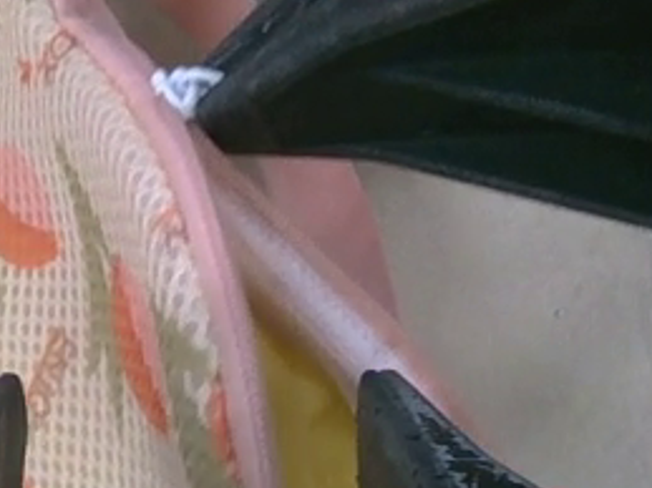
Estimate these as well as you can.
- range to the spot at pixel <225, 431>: 6 in
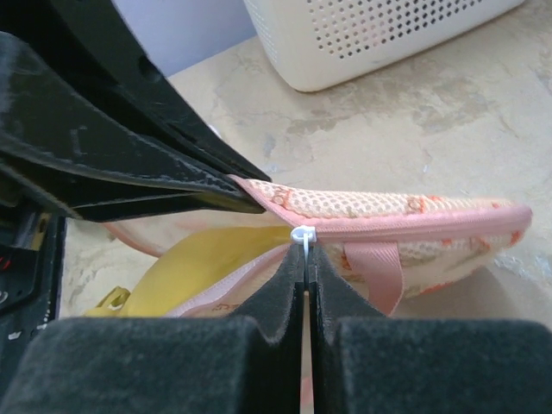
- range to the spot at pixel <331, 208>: 6 in
